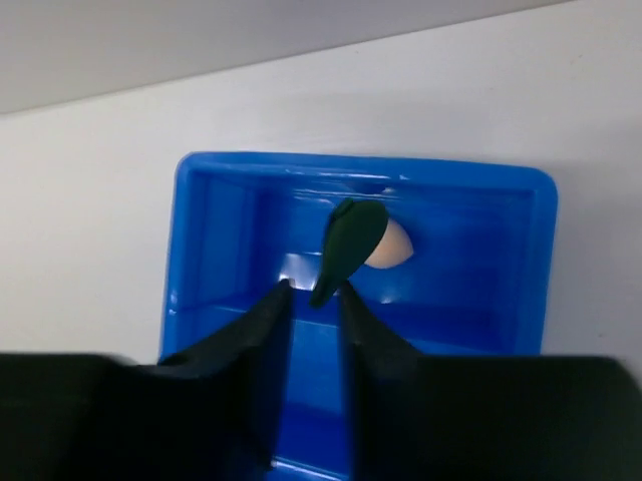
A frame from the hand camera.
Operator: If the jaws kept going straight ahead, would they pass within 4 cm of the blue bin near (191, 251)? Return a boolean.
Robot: false
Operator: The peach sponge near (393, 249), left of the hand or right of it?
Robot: right
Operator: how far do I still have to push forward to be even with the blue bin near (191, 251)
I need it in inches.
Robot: 2.4 in
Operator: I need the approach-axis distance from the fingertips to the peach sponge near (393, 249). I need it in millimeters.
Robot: 72 mm
